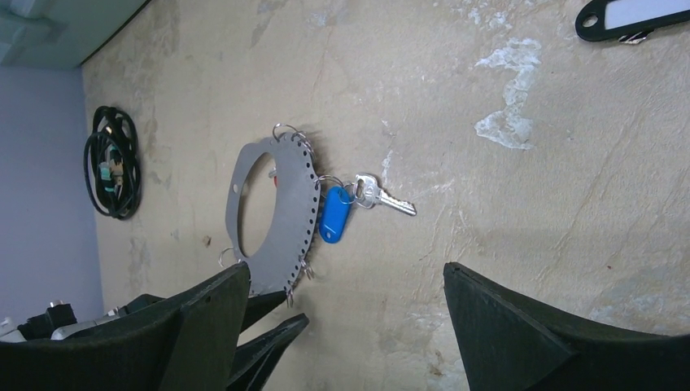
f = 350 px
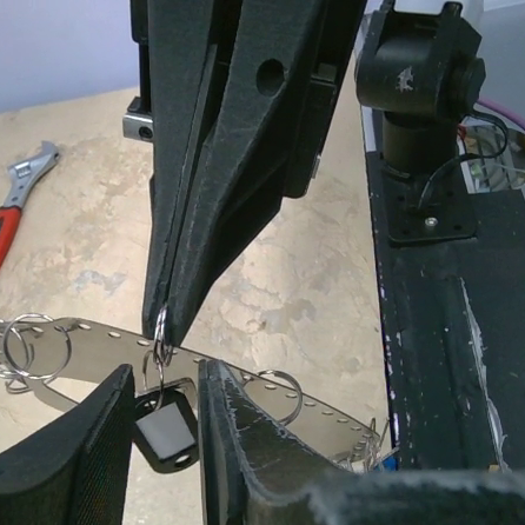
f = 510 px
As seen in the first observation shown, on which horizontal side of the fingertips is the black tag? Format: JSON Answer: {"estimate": "right"}
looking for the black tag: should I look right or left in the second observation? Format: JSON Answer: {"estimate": "left"}
